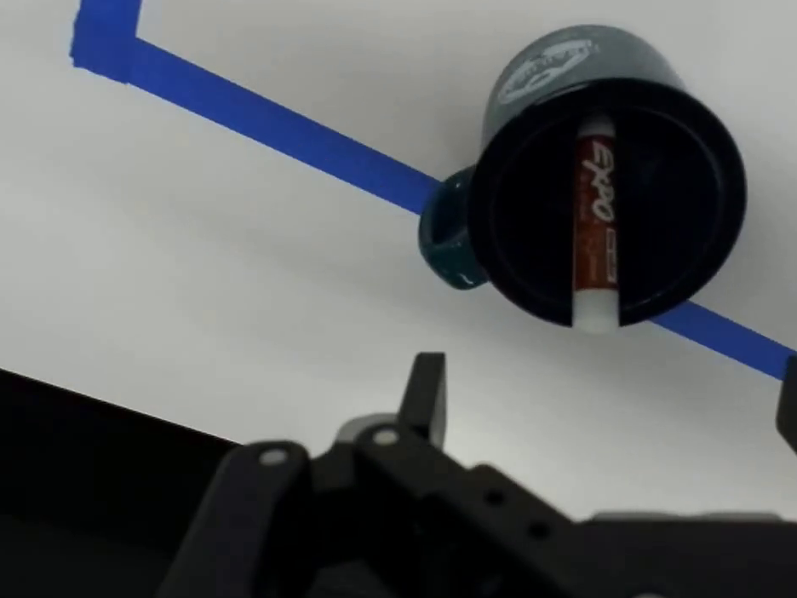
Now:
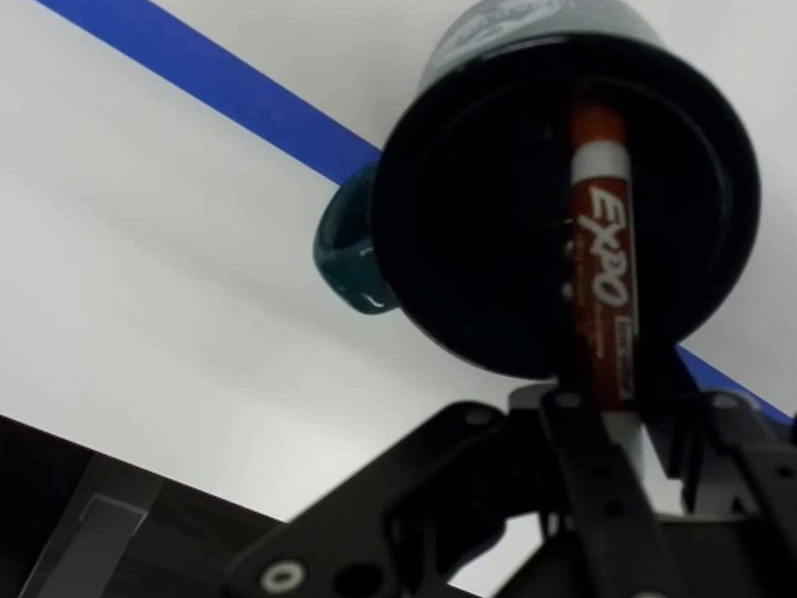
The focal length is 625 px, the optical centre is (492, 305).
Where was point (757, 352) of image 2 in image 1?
[777, 308]
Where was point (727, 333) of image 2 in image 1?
[748, 295]
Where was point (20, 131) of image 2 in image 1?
[192, 208]
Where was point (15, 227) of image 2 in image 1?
[189, 278]
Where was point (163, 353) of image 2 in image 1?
[299, 362]
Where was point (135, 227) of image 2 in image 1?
[274, 267]
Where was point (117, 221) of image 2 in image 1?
[261, 264]
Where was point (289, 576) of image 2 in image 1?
on the gripper
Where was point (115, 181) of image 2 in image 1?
[259, 235]
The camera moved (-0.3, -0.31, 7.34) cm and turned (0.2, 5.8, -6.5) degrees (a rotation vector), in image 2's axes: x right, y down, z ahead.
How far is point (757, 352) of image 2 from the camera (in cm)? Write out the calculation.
In image 1: (777, 308)
Lens distortion: small
With the camera's turn undone = (777, 308) rotated by (-0.2, -5.8, 6.5) degrees = (702, 338)
Disparity in x = 702 - 757 = -55 px
Pixels from centre = 702 - 492 = 210 px
Depth = (focal length · move right - pixels from centre · move ahead) / disparity = (625 · (-0.3) - 210 · 7.34) / (-55) = (-187.5 - 1541.4) / (-55) = -1728.9 / (-55) = 31.4 cm
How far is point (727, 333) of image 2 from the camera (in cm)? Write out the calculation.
In image 1: (748, 295)
Lens distortion: small
With the camera's turn undone = (748, 295) rotated by (-0.2, -5.8, 6.5) degrees = (676, 322)
Disparity in x = 676 - 727 = -51 px
Pixels from centre = 676 - 492 = 184 px
Depth = (focal length · move right - pixels from centre · move ahead) / disparity = (625 · (-0.3) - 184 · 7.34) / (-51) = (-187.5 - 1350.56) / (-51) = -1538.06 / (-51) = 30.2 cm
